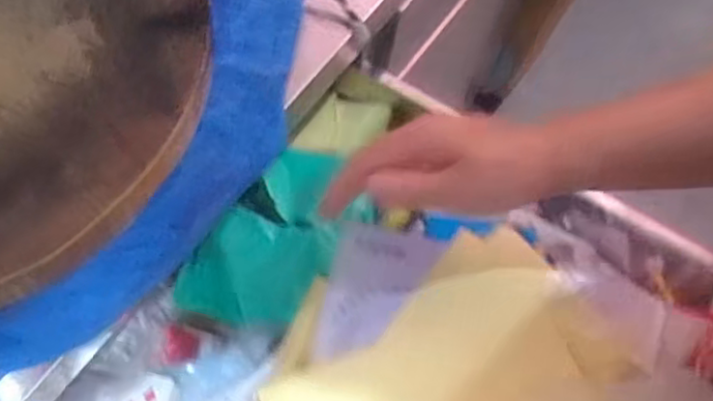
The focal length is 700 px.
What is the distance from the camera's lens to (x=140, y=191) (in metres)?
0.410

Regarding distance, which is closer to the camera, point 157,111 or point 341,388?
point 157,111

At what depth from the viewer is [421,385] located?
1.543 ft

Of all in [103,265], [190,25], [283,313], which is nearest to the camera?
[103,265]

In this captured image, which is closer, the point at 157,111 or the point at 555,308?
the point at 157,111

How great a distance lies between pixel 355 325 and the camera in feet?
1.577

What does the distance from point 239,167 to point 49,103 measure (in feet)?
0.409

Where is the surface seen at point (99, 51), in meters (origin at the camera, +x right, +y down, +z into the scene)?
(-0.162, -0.093, 0.436)

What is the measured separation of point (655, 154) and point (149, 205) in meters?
0.294

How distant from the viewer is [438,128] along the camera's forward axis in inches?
16.32

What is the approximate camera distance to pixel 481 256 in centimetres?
50.1

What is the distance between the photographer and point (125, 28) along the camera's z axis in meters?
0.443

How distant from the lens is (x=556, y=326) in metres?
0.480

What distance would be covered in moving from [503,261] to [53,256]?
0.982 ft

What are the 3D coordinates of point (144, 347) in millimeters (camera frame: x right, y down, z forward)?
(-158, 110, 496)

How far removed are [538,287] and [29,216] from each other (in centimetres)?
33.4

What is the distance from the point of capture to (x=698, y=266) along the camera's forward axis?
53.6cm

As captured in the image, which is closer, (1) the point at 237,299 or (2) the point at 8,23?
(2) the point at 8,23

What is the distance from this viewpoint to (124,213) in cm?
40.6

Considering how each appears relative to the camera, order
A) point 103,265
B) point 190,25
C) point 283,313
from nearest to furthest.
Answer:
point 103,265 < point 190,25 < point 283,313

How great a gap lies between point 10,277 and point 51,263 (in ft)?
0.079

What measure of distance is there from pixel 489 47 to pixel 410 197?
1127 mm

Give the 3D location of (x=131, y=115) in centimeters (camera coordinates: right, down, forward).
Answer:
(-13.7, -5.1, 41.9)
